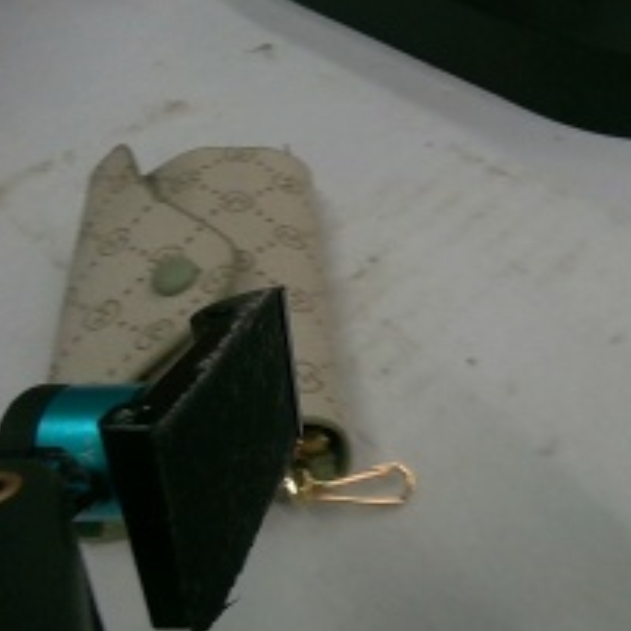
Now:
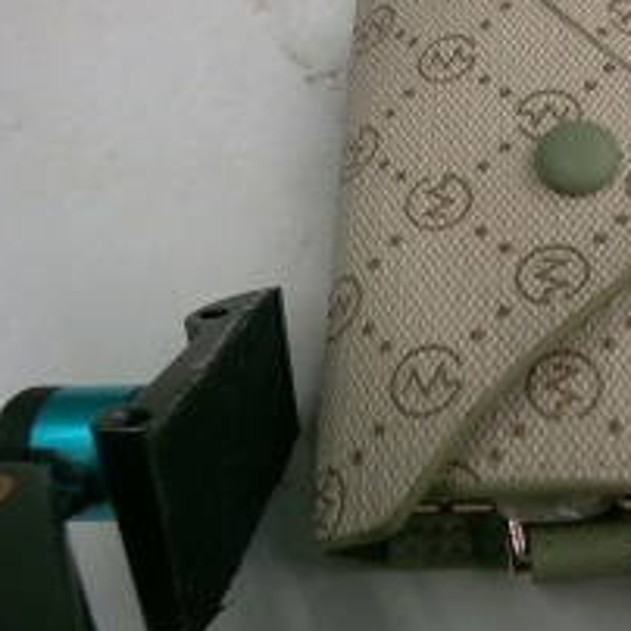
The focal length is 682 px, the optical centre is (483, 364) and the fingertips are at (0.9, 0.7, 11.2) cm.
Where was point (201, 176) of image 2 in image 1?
out of view
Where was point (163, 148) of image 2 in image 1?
out of view
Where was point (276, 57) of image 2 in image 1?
[47, 267]
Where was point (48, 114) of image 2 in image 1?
out of view
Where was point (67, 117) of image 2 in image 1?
out of view
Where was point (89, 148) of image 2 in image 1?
out of view
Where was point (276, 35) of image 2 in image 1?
[48, 254]
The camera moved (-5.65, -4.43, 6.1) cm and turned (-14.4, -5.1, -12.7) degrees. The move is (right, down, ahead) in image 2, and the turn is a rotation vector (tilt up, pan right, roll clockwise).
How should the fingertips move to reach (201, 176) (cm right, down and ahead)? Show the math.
In image 1: out of view, so can't triangulate
Depth by eye: about 12.0 cm
Right of the camera = (x - centre x) * depth / focal length = (201 - 483) * 12.0 / 682 = -5.0 cm
Down from the camera = (y - centre y) * depth / focal length = (176 - 364) * 12.0 / 682 = -3.3 cm
Offset = (right, down, depth) - fingertips = (-5.0, -3.3, 12.0) - (0.9, 0.7, 11.2) = (-5.9, -4.0, 0.8) cm
Between the fingers? no
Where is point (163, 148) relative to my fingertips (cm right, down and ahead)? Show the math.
In image 1: out of view, so can't triangulate
Depth by eye: about 12.3 cm
Right of the camera = (x - centre x) * depth / focal length = (163 - 483) * 12.3 / 682 = -5.8 cm
Down from the camera = (y - centre y) * depth / focal length = (148 - 364) * 12.3 / 682 = -3.9 cm
Offset = (right, down, depth) - fingertips = (-5.8, -3.9, 12.3) - (0.9, 0.7, 11.2) = (-6.7, -4.6, 1.1) cm
Between the fingers? no
